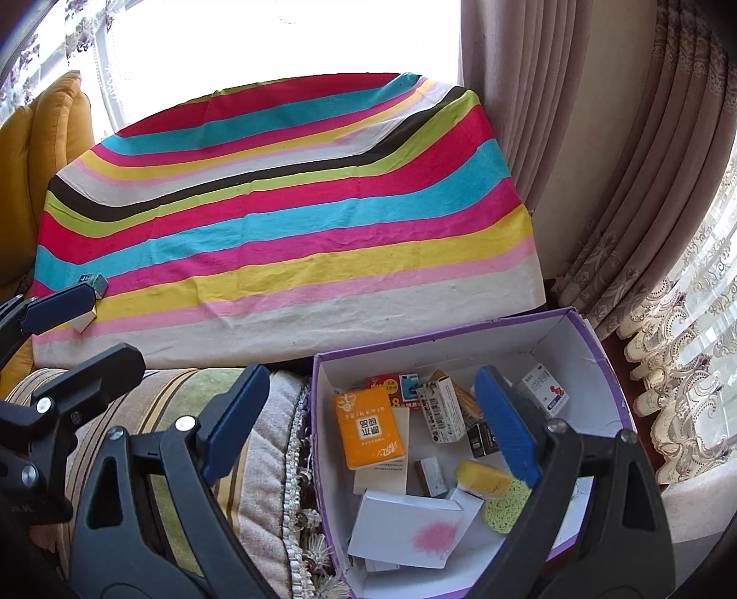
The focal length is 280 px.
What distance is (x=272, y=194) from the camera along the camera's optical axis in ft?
1.351

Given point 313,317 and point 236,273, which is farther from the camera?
point 236,273

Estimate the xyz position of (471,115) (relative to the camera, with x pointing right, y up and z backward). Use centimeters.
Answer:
(15.1, 26.3, -36.0)

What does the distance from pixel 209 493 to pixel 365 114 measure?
0.671 meters

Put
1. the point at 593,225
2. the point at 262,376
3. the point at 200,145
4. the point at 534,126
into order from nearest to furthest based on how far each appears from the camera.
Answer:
the point at 262,376 → the point at 534,126 → the point at 200,145 → the point at 593,225

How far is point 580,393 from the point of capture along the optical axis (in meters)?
0.263

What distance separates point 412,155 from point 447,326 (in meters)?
0.309

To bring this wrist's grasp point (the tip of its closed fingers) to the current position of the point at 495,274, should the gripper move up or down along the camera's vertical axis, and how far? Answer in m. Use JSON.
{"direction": "up", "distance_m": 0.051}

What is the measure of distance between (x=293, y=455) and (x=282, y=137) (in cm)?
61.3

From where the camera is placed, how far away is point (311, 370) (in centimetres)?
26.3

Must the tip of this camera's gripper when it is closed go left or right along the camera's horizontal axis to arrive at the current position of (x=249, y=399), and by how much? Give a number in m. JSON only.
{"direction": "left", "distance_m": 0.048}

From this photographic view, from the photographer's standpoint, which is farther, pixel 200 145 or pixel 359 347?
pixel 200 145

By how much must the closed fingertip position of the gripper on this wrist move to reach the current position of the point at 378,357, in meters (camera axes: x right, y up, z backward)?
(0.004, -0.031, -0.138)

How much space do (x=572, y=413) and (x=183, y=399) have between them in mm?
418

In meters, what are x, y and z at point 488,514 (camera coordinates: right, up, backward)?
(0.128, -0.252, -0.218)

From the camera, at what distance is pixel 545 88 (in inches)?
14.59

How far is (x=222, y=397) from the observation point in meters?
0.085

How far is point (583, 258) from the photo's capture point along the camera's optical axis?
0.806 meters

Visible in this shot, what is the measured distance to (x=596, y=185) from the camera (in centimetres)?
62.9

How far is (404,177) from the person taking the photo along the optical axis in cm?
43.4

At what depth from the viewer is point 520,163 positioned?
51.0cm

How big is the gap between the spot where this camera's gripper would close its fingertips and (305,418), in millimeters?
132

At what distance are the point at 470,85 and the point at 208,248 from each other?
0.487 meters

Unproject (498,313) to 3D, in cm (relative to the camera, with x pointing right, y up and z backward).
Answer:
(13.3, -2.9, -28.1)

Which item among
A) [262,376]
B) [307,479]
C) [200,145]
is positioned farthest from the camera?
[200,145]

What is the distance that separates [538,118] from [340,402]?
60.6cm
